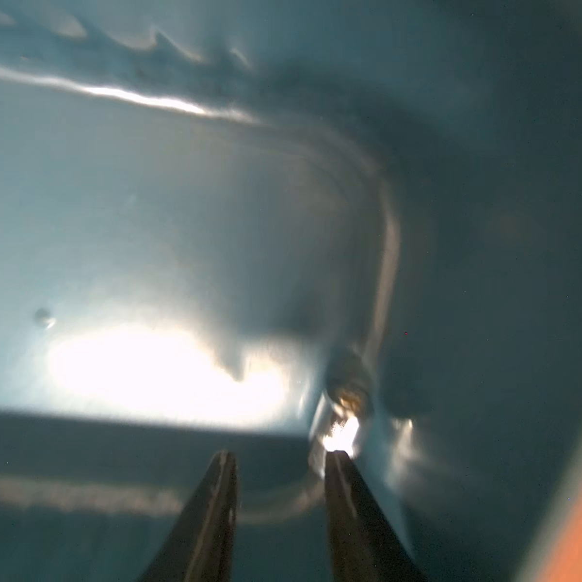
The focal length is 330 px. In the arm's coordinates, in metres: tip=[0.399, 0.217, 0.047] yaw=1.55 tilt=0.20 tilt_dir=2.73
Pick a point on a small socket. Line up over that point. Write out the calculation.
Small socket: pixel (346, 393)
Going straight down, the gripper lands at: (283, 412)
Error right in the image: about 0.022 m
Error up in the image: about 0.008 m
Image right, in the arm's axes = (cos(yaw), sin(yaw)) = (cos(1.55), sin(1.55)) = (0.021, 1.000)
Image up, in the arm's axes = (-sin(yaw), cos(yaw)) = (-1.000, 0.021)
Move = error right * image right + error up * image up = 0.022 * (0.021, 1.000) + 0.008 * (-1.000, 0.021) = (-0.008, 0.022) m
Target = tip + move = (0.399, 0.217) + (-0.008, 0.022) = (0.391, 0.239) m
Length of the move = sqrt((-0.008)^2 + 0.022^2) = 0.023 m
Lined up before moving (within 0.02 m)? 0.023 >= 0.02, so no
